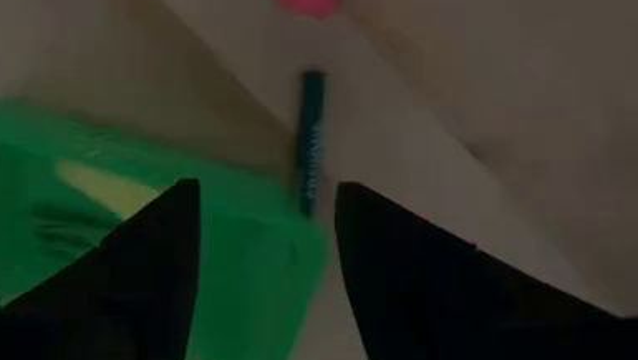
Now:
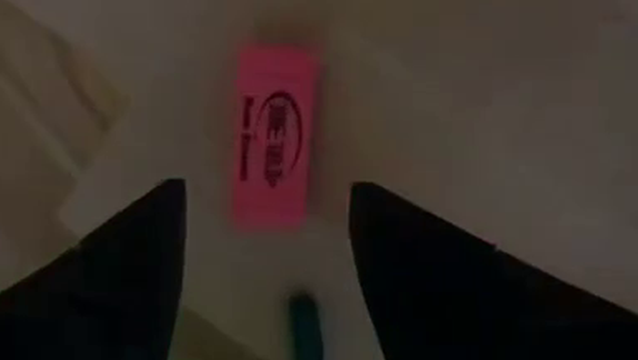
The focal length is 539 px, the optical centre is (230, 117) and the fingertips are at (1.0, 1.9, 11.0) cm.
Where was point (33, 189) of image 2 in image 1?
out of view
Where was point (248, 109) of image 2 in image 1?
out of view
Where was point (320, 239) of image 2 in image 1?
[340, 32]
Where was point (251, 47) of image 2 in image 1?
out of view
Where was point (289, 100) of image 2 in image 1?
out of view
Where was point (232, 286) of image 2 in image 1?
[265, 55]
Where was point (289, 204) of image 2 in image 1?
out of view
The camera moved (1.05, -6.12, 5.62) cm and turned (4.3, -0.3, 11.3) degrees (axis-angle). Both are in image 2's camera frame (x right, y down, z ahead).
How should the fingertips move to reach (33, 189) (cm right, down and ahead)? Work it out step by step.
Match in image 1: out of view, so can't triangulate
Depth ≈ 15.8 cm
Right of the camera = (x - centre x) × depth / focal length = (33 - 230) × 15.8 / 539 = -5.8 cm
Down from the camera = (y - centre y) × depth / focal length = (189 - 117) × 15.8 / 539 = 2.1 cm
From the fingertips = (right, down, depth) - fingertips = (-5.8, 2.1, 15.8) - (1.0, 1.9, 11.0) = (-6.8, 0.2, 4.8) cm
Between the fingers? no
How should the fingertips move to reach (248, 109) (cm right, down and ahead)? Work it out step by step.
Match in image 1: out of view, so can't triangulate
Depth ≈ 14.3 cm
Right of the camera = (x - centre x) × depth / focal length = (248 - 230) × 14.3 / 539 = 0.5 cm
Down from the camera = (y - centre y) × depth / focal length = (109 - 117) × 14.3 / 539 = -0.2 cm
From the fingertips = (right, down, depth) - fingertips = (0.5, -0.2, 14.3) - (1.0, 1.9, 11.0) = (-0.5, -2.1, 3.3) cm
Between the fingers? no
